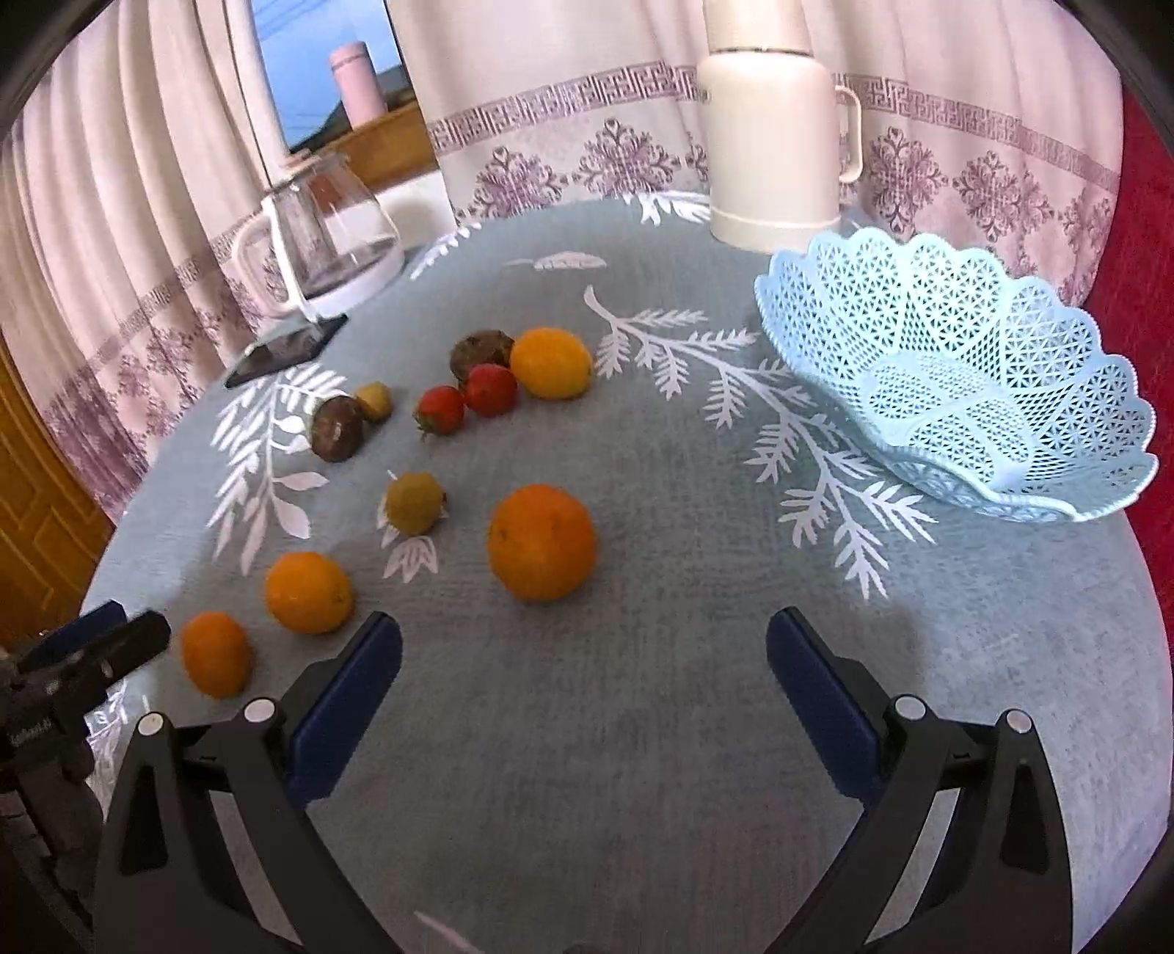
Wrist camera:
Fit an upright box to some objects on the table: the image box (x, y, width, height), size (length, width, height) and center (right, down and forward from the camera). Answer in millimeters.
- orange fruit: [487, 484, 110, 118]; [36, 31, 30]; [-14, 26, 154] mm

